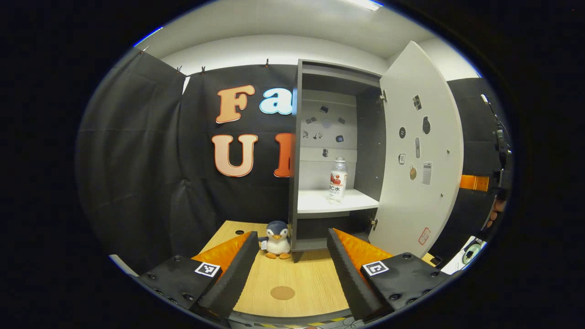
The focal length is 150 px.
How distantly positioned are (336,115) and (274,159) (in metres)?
0.49

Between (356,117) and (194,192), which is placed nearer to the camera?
(356,117)

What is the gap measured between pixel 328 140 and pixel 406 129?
0.44m

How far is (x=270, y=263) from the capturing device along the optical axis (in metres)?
0.54

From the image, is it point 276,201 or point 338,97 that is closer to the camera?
point 338,97

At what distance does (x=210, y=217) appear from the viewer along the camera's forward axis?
0.97 m

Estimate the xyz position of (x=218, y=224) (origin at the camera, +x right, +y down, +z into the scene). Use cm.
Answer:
(-59.1, 53.0, 100.6)

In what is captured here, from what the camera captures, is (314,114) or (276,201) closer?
(314,114)

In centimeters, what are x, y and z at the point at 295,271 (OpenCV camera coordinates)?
(2.1, 52.2, 48.7)

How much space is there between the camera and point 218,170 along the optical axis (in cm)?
93.2

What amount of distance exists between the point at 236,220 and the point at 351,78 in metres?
1.21

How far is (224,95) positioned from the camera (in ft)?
2.92

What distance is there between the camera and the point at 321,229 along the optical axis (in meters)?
0.65

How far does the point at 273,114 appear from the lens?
36.62 inches

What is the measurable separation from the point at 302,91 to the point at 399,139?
588 mm

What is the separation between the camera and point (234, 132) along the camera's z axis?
0.91 metres

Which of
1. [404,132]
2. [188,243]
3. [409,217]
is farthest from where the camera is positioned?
[188,243]

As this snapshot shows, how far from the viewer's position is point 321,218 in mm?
771

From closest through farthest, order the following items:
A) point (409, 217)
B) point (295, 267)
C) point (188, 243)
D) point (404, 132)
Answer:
point (409, 217) → point (404, 132) → point (295, 267) → point (188, 243)

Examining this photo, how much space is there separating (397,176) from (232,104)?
108.1 cm

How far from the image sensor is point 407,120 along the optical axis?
0.36 m

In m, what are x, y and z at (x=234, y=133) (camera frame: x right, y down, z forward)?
(-0.383, -0.255, 0.910)

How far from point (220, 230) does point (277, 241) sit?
0.44 meters
